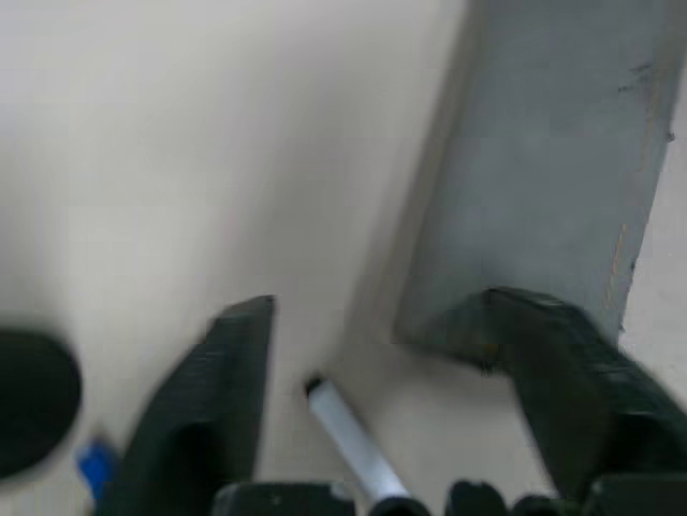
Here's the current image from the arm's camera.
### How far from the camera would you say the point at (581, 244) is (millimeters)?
114 millimeters

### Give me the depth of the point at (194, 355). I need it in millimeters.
71 millimeters

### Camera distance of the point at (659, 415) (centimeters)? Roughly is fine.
6 centimeters

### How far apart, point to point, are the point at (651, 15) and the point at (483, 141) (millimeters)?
63 millimeters

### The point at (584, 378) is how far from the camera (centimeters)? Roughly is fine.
7 centimeters

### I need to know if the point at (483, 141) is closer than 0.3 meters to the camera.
yes

